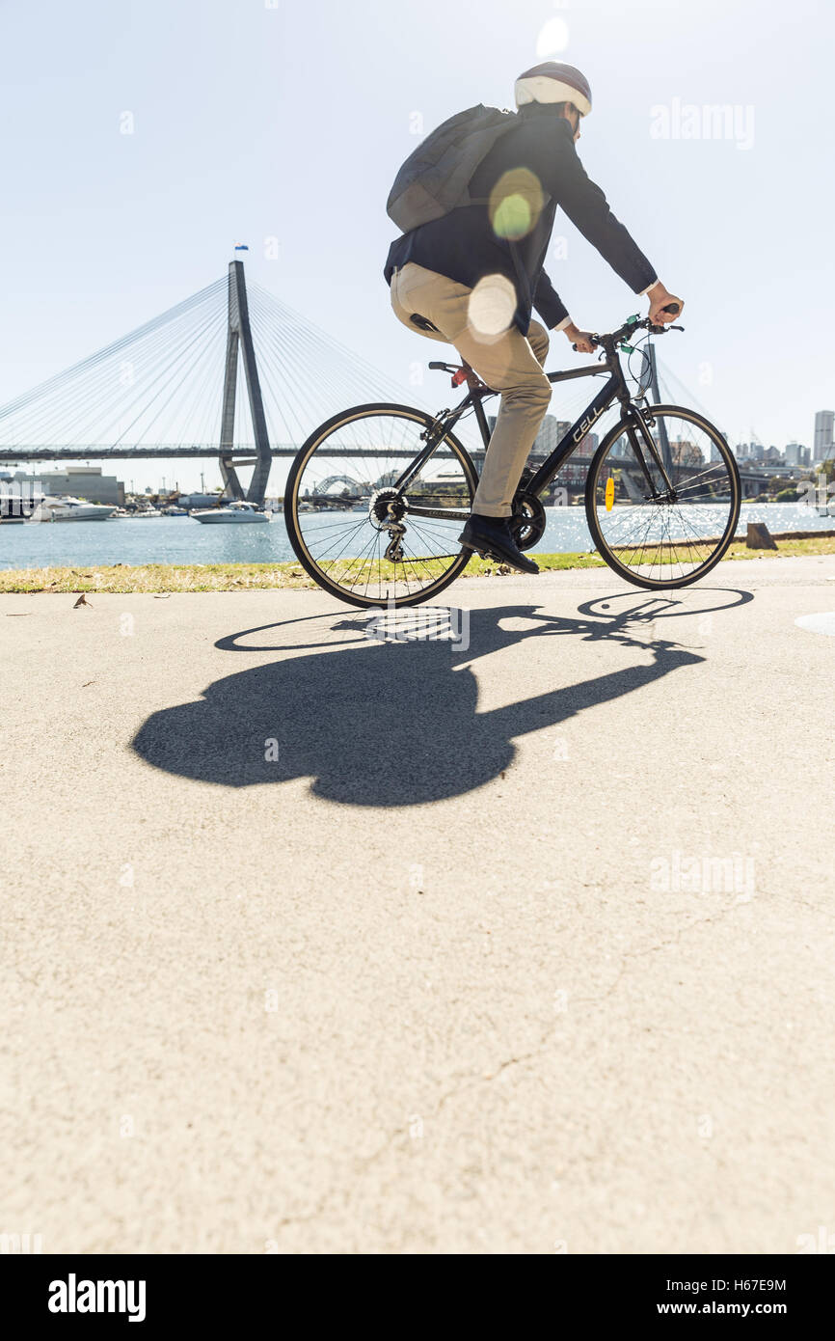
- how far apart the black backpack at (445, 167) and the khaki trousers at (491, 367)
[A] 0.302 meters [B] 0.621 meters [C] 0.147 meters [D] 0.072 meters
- [B] 0.621 meters
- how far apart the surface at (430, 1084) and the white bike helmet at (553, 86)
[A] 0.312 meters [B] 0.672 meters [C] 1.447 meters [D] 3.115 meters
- [D] 3.115 meters
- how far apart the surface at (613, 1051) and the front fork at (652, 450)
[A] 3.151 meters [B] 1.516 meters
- [A] 3.151 meters
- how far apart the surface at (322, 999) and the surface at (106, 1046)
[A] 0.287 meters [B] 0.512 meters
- [A] 0.287 meters
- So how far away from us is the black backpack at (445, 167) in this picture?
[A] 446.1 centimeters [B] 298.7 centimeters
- [B] 298.7 centimeters
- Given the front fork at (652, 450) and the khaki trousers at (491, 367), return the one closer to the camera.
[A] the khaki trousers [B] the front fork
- [A] the khaki trousers
